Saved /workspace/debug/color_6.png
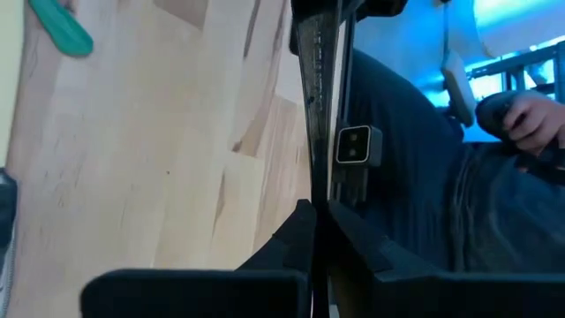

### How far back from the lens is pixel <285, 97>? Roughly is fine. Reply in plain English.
Around 32 cm.

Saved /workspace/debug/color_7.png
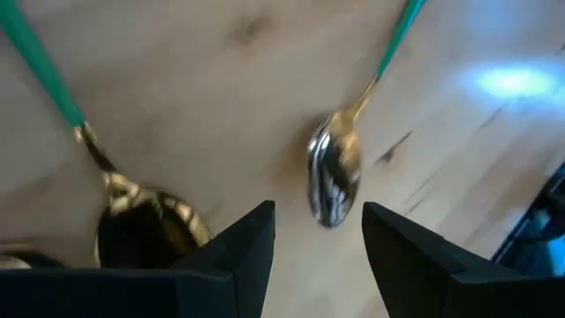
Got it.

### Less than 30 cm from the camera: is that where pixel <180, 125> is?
yes

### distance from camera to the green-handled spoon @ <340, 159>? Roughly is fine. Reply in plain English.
Somewhere near 14 cm.

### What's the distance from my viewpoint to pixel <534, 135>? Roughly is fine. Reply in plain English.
It's roughly 31 cm from the lens.

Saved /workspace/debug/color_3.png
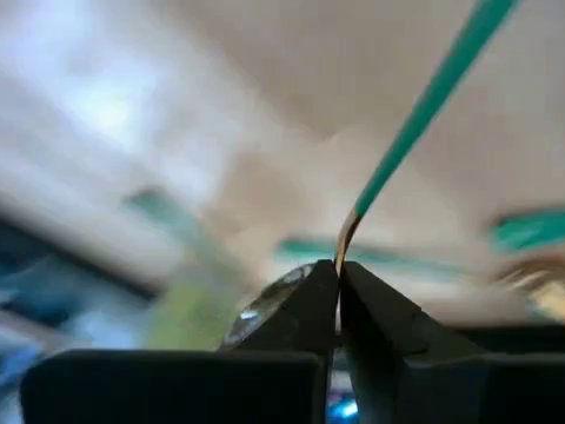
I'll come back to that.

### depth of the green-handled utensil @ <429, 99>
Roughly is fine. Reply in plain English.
About 11 cm from the camera.

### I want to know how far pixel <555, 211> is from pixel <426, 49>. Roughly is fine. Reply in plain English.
Just about 8 cm.

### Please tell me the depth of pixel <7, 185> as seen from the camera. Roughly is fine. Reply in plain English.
Roughly 27 cm.

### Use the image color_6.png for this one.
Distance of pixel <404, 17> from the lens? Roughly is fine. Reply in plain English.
208 cm from the camera.

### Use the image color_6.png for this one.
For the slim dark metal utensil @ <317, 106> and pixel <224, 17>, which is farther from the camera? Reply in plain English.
It would be pixel <224, 17>.

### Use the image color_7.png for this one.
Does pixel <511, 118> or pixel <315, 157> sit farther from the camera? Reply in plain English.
Pixel <511, 118>, it's more distant.

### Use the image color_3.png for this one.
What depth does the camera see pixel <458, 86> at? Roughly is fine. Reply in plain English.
10 cm.

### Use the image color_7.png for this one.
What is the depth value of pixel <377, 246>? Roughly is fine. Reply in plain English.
About 8 cm from the camera.

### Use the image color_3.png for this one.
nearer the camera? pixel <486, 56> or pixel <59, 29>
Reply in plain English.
The nearer one is pixel <486, 56>.

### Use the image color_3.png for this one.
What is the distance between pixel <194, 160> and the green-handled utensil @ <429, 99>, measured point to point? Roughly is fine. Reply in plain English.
Straight line: 10 cm.

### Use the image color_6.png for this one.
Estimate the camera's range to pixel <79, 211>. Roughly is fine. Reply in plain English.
The depth is 20 cm.

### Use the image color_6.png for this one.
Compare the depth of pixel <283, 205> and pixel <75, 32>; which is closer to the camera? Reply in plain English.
That would be pixel <75, 32>.

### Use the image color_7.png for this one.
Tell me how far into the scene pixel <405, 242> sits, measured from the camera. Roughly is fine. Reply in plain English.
7 cm, roughly.

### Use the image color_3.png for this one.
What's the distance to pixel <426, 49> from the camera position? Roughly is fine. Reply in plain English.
Somewhere near 10 cm.

